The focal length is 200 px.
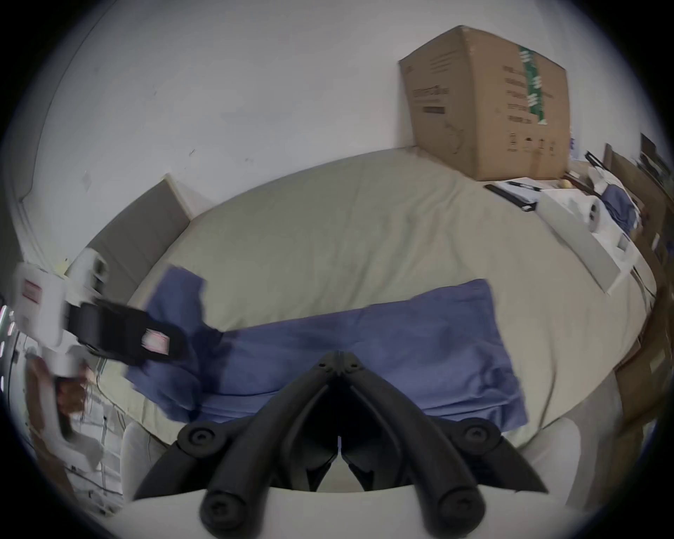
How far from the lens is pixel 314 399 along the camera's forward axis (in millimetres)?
67

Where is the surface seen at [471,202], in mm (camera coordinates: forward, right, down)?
(396, 326, -163)

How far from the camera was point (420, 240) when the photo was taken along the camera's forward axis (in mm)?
347

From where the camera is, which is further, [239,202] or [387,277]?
[239,202]

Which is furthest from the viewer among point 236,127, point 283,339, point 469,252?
point 236,127

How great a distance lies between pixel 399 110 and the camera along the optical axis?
2.612ft

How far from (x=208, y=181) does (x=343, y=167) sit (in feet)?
2.842

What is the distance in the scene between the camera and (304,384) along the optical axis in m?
0.074

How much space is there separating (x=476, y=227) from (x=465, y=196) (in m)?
0.144

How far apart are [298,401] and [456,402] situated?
0.567 ft

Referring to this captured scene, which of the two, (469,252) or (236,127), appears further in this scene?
(236,127)

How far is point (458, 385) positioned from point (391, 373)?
0.231ft

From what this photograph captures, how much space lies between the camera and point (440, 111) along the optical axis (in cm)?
52.1

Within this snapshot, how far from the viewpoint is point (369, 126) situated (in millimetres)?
862

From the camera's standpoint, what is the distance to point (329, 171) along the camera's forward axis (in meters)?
0.823

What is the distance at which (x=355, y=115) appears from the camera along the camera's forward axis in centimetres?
82.4

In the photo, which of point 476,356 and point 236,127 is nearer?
point 476,356

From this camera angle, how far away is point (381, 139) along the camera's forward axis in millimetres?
909

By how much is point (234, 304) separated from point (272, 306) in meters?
0.094

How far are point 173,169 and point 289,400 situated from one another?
1527mm

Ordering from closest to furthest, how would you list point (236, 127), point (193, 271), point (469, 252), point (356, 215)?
point (469, 252) < point (356, 215) < point (193, 271) < point (236, 127)

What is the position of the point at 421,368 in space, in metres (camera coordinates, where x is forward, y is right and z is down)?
(0.168, 0.082, 0.096)

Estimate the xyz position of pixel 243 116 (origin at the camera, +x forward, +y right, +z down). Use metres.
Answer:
(0.785, -0.500, -0.822)
